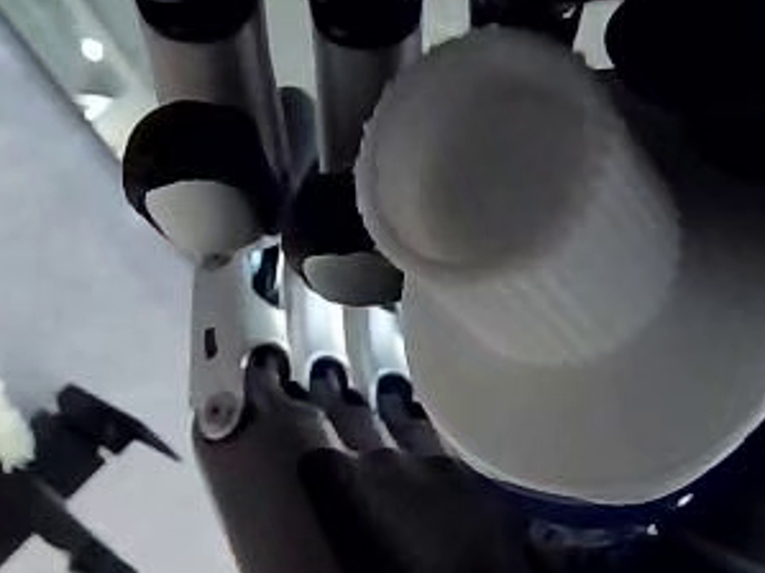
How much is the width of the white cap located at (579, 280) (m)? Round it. I'd put it at 0.05 meters.
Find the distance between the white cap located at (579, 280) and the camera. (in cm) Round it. The camera is 8 centimeters from the white cap located at (579, 280).
